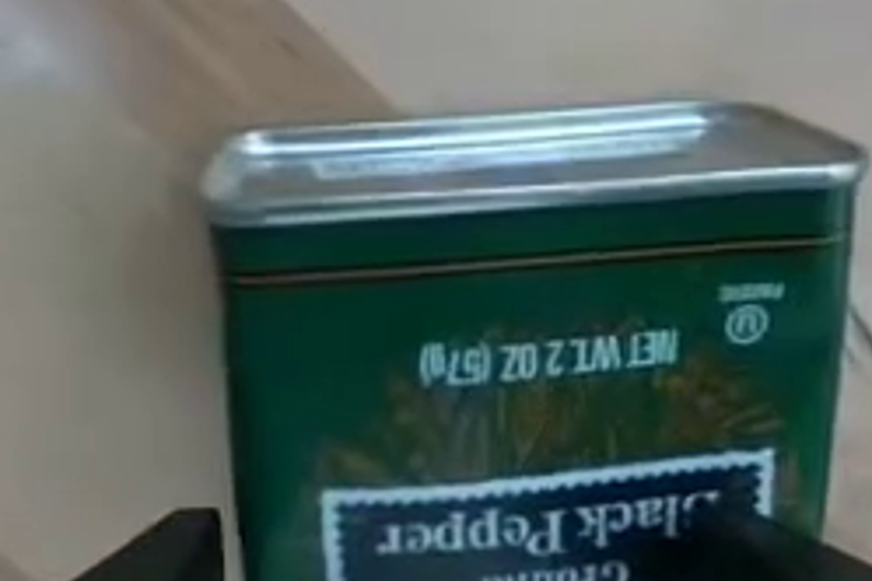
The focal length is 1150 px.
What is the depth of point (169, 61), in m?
0.119
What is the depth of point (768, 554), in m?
0.092
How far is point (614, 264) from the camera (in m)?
0.097
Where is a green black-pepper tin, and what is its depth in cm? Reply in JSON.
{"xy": [537, 453], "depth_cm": 10.3}
